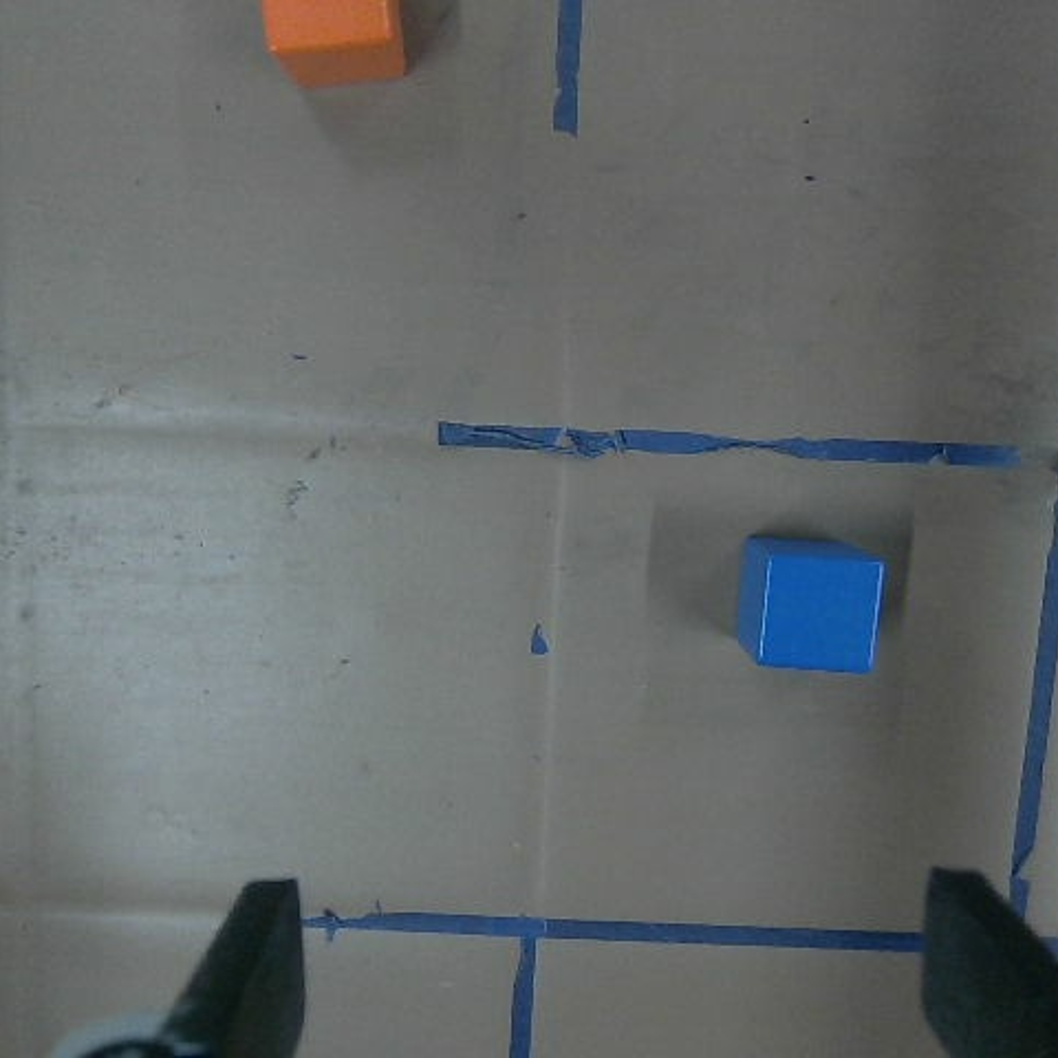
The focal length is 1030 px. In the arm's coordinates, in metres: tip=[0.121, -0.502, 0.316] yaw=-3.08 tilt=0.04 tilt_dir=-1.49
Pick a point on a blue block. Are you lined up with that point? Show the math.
Blue block: pixel (807, 600)
Spot straight below the gripper: (560, 604)
Gap right in the picture ≈ 0.103 m
Gap up in the picture ≈ 0.008 m
Picture right, in the arm's axes = (cos(yaw), sin(yaw)) = (cos(-3.08), sin(-3.08)) = (-0.998, -0.062)
Picture up, in the arm's axes = (-sin(yaw), cos(yaw)) = (0.062, -0.998)
Move = gap right · picture right + gap up · picture up = 0.103 · (-0.998, -0.062) + 0.008 · (0.062, -0.998) = (-0.102, -0.014) m
Target = tip + move = (0.121, -0.502) + (-0.102, -0.014) = (0.019, -0.516) m
Distance to move = √((-0.102)² + (-0.014)²) = 0.103 m
Lined up (within 0.02 m)? 0.103 ≥ 0.02, so no
